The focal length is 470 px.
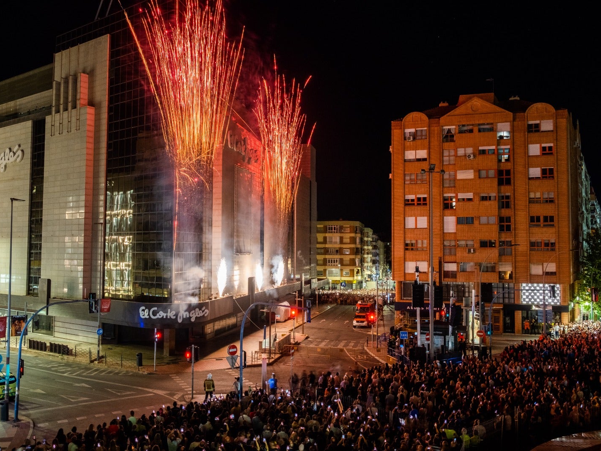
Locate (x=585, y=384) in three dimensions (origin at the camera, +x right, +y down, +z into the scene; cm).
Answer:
(1285, 718, 2147)

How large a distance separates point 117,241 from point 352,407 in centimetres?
3160

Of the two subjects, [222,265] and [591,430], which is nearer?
[591,430]

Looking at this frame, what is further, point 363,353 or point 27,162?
point 27,162

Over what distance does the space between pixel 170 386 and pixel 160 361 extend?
865 centimetres

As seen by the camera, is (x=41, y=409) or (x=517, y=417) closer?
(x=517, y=417)

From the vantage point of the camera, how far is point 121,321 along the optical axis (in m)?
40.5

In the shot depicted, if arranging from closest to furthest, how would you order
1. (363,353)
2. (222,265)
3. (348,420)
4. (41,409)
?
(348,420) → (41,409) → (363,353) → (222,265)

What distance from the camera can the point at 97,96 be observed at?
148ft

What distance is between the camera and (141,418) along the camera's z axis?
53.3ft

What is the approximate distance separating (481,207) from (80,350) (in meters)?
46.1

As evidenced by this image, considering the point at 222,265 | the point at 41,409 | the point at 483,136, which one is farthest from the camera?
the point at 483,136

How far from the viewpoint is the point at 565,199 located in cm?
5469

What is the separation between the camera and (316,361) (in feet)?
118

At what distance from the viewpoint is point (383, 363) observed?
35.6m

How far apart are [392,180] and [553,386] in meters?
43.4

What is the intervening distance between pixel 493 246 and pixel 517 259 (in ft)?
9.63

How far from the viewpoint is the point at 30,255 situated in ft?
161

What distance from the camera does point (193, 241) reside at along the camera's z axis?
43197 millimetres

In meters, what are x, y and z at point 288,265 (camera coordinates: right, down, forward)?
(-1.86, 6.12, 72.23)

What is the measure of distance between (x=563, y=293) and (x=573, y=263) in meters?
5.99

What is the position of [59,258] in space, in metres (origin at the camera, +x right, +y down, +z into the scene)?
(-24.02, 3.26, 45.73)

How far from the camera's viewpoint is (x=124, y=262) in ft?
140
